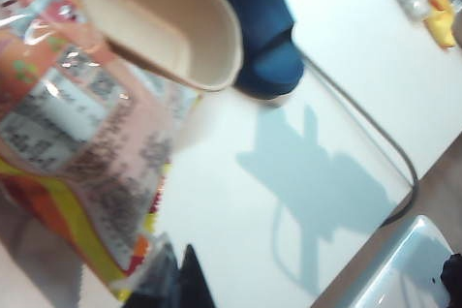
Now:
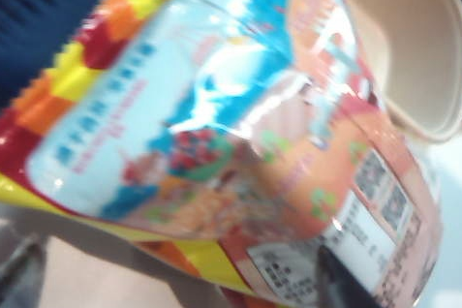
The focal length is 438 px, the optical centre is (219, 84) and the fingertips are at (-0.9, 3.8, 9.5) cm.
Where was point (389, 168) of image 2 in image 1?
[91, 58]
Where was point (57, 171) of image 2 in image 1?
out of view
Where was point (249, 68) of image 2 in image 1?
out of view
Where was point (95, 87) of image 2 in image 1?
out of view
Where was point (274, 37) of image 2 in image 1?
out of view
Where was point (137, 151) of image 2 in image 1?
out of view
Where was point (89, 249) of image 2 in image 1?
out of view
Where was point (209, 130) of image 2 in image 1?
out of view
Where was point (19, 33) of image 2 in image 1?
out of view
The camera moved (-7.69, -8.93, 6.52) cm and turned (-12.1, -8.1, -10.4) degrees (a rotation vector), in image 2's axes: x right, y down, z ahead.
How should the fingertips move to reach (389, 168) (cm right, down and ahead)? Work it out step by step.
In image 1: (91, 58)
Lens distortion: small
Without the rotation = (91, 58) rotated by (12.1, 8.1, 10.4) degrees = (167, -53)
Parallax in x = 167 - 389 = -222 px
Pixels from centre = 167 - 219 = -52 px
Depth = (focal length · move right - pixels from centre · move ahead) / parallax = (438 · (-7.69) - (-52) · 6.52) / (-222) = (-3368.22 - (-339.04)) / (-222) = -3029.18 / (-222) = 13.6 cm
Right of the camera = (x - centre x) · depth / focal length = (389 - 219) · 13.6 / 438 = 5.3 cm
Down from the camera = (y - centre y) · depth / focal length = (168 - 84) · 13.6 / 438 = 2.6 cm
Offset = (right, down, depth) - fingertips = (5.3, 2.6, 13.6) - (-0.9, 3.8, 9.5) = (6.2, -1.2, 4.1) cm
Between the fingers? no
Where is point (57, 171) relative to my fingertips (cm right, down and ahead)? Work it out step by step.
In image 1: out of view, so can't triangulate
Depth ≈ 9.6 cm
Right of the camera = (x - centre x) · depth / focal length = (57 - 219) · 9.6 / 438 = -3.6 cm
Down from the camera = (y - centre y) · depth / focal length = (171 - 84) · 9.6 / 438 = 1.9 cm
Offset = (right, down, depth) - fingertips = (-3.6, 1.9, 9.6) - (-0.9, 3.8, 9.5) = (-2.7, -1.9, 0.1) cm
Between the fingers? maybe
